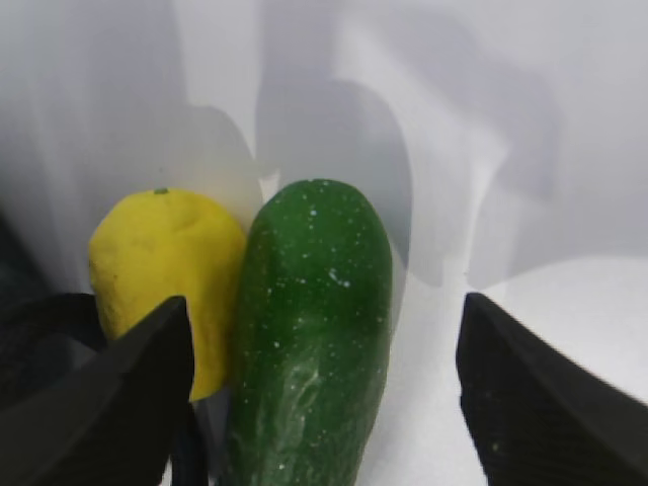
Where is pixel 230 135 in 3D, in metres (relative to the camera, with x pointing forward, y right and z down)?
(0.159, -0.031, -0.029)

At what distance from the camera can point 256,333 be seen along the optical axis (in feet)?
0.43

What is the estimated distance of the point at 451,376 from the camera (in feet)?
0.50

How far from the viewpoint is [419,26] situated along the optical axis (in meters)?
0.12

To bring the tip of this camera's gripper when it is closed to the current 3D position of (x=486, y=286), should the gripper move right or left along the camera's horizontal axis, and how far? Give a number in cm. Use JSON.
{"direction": "right", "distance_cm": 4.5}

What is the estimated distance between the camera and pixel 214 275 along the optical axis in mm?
145

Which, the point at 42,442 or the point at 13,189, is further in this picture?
the point at 13,189

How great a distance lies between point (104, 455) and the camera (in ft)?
0.24

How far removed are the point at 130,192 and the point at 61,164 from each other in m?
0.04

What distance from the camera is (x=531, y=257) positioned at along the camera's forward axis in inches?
5.09

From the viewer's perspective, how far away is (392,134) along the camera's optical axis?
135 mm

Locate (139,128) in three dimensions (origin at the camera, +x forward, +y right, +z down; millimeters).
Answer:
(175, -66, -34)

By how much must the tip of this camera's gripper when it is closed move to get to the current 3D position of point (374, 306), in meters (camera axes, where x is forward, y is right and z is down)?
(0.003, 0.013, -0.005)

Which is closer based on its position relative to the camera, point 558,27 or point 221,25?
point 558,27

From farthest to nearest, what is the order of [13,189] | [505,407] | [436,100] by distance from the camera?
[13,189]
[436,100]
[505,407]

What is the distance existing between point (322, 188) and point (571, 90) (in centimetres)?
6.2

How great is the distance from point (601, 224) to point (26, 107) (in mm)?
205

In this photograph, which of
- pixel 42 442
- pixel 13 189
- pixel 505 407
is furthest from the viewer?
pixel 13 189

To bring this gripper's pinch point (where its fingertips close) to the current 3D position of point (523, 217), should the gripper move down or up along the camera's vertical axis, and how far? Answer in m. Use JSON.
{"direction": "up", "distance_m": 0.027}

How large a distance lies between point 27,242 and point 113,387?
17.9 cm

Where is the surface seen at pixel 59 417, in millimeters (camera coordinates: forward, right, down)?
(70, -38, 27)

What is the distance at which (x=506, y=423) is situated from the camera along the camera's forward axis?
9.2cm

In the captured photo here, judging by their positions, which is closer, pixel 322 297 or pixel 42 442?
pixel 42 442

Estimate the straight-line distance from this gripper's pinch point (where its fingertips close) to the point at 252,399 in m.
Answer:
0.03

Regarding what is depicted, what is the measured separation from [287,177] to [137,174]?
63 millimetres

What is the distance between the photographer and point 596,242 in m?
0.12

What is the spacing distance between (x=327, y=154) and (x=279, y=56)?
3.1cm
